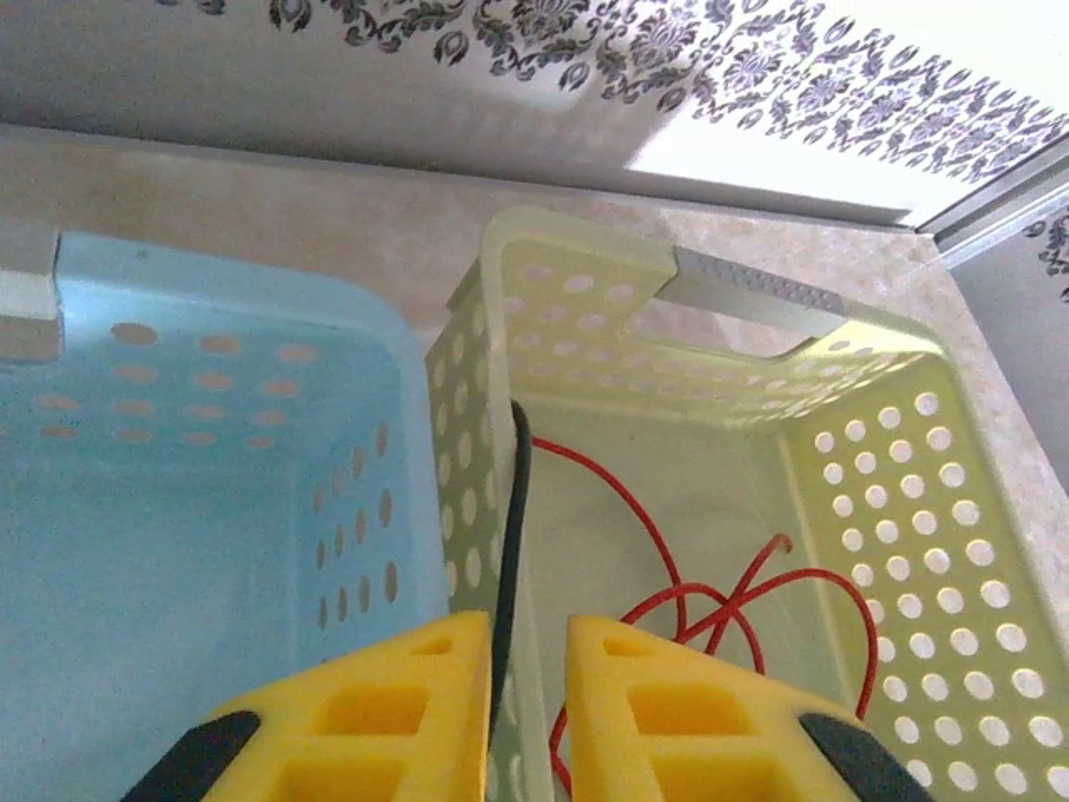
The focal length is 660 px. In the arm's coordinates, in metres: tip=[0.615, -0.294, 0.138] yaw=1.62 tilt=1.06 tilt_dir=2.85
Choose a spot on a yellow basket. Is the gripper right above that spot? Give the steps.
Yellow basket: at (936, 502)
Spot straight below the gripper: (321, 702)
Gap right in the image ≈ 0.207 m
Gap up in the image ≈ 0.076 m
Image right, in the arm's axes = (cos(yaw), sin(yaw)) = (cos(1.62), sin(1.62)) = (-0.049, 0.999)
Image up, in the arm's axes = (-sin(yaw), cos(yaw)) = (-0.999, -0.049)
Move = gap right × image right + gap up × image up = 0.207 × (-0.049, 0.999) + 0.076 × (-0.999, -0.049) = (-0.086, 0.203) m
Goal = tip + move = (0.615, -0.294) + (-0.086, 0.203) = (0.529, -0.091) m
Distance to move = √((-0.086)² + 0.203²) = 0.220 m
Lined up (within 0.02 m)? 0.220 ≥ 0.02, so no
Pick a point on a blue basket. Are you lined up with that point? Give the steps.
Blue basket: at (201, 351)
Spot straight below the gripper: (321, 702)
Gap right in the image ≈ -0.051 m
Gap up in the image ≈ 0.061 m
Image right, in the arm's axes = (cos(yaw), sin(yaw)) = (cos(1.62), sin(1.62)) = (-0.049, 0.999)
Image up, in the arm's axes = (-sin(yaw), cos(yaw)) = (-0.999, -0.049)
Move = gap right × image right + gap up × image up = -0.051 × (-0.049, 0.999) + 0.061 × (-0.999, -0.049) = (-0.058, -0.054) m
Goal = tip + move = (0.615, -0.294) + (-0.058, -0.054) = (0.557, -0.348) m
Distance to move = √((-0.058)² + (-0.054)²) = 0.079 m
Lined up (within 0.02 m)? 0.079 ≥ 0.02, so no
